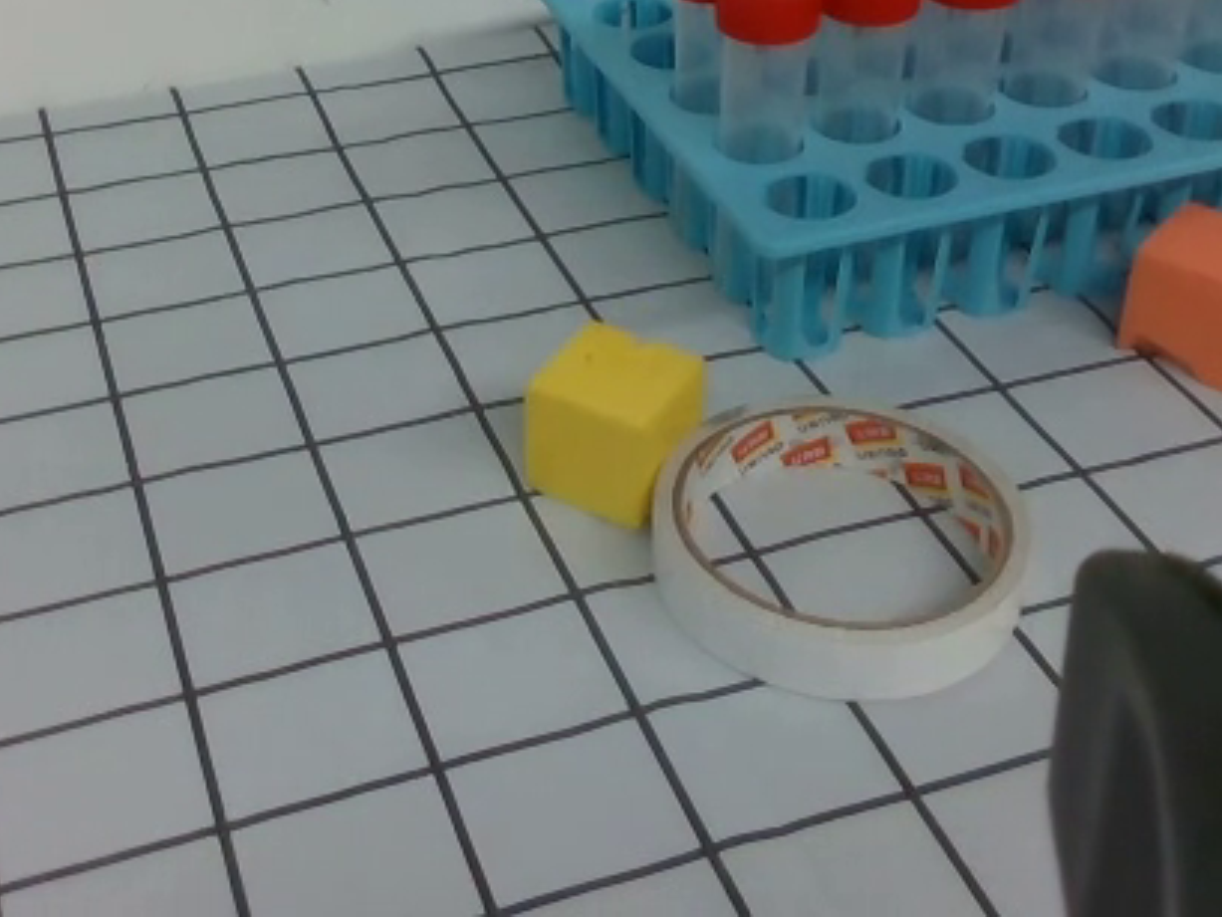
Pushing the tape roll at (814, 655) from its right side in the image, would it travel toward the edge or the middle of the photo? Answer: the middle
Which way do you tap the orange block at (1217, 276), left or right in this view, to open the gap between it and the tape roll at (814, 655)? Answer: right
